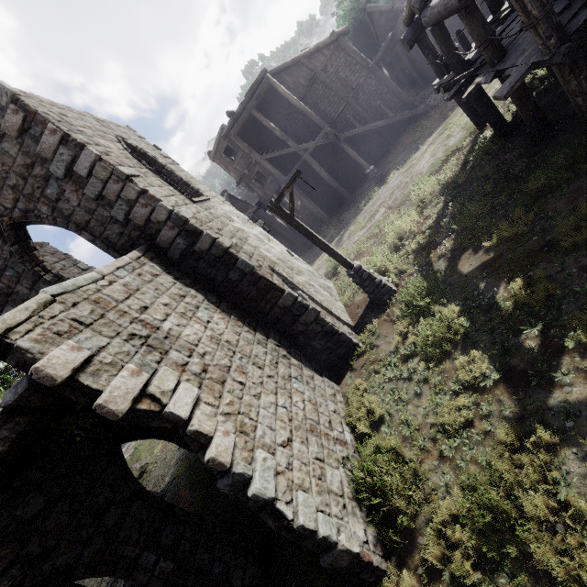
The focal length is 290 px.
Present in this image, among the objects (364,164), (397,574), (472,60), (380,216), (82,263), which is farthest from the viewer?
(364,164)

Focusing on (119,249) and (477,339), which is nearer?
(477,339)

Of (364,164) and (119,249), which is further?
(364,164)

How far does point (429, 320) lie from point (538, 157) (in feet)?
19.8

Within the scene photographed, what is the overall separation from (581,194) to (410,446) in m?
6.83

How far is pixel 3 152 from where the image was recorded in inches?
285

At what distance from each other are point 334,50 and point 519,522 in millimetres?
26555

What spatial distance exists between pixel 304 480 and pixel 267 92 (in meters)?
25.2

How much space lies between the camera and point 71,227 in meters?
7.85

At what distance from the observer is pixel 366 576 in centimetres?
483

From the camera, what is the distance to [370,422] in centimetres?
716

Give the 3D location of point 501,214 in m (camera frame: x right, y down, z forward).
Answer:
(6.02, -2.30, 8.51)

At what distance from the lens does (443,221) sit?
1064 cm

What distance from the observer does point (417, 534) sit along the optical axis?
5.06m

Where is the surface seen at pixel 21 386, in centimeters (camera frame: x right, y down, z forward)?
(-358, 123, 387)

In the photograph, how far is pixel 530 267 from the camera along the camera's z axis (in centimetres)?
664

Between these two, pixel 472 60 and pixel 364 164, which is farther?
pixel 364 164

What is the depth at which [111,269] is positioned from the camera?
6.22 metres

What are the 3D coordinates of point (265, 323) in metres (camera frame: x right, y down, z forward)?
(-0.86, 0.92, 9.04)

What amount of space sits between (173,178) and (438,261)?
9.93 meters

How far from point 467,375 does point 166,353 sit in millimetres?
6104

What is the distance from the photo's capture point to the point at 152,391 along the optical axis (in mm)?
4426

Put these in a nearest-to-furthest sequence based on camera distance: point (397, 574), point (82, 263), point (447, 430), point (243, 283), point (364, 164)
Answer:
point (397, 574) < point (447, 430) < point (243, 283) < point (82, 263) < point (364, 164)
